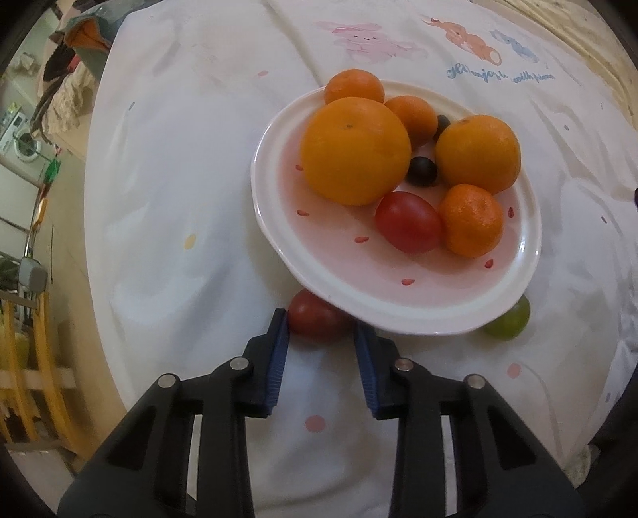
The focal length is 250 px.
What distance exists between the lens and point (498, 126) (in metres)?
0.11

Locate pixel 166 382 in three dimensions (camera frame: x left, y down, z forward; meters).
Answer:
(0.051, 0.041, 0.061)

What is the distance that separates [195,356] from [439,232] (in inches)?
5.79

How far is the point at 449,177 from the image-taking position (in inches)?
5.23

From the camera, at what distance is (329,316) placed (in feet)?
0.35

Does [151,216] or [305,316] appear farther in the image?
[151,216]

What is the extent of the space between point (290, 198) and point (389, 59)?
0.21m

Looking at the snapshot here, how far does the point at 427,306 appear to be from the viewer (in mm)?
113

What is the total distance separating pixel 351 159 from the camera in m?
0.11

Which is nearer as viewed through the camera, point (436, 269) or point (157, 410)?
point (157, 410)

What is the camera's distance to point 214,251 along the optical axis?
13.0 cm

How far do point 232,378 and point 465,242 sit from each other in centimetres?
12.5

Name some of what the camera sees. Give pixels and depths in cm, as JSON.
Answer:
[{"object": "green fruit", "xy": [509, 321], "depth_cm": 10.4}, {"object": "red tomato", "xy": [409, 227], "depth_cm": 12.0}]

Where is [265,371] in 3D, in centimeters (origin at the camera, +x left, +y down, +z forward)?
(1.8, 3.9, 7.5)

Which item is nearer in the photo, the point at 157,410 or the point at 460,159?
the point at 157,410

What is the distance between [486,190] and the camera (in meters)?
0.12

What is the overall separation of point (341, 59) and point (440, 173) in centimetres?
16.9

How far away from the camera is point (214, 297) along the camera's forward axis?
12.3 cm
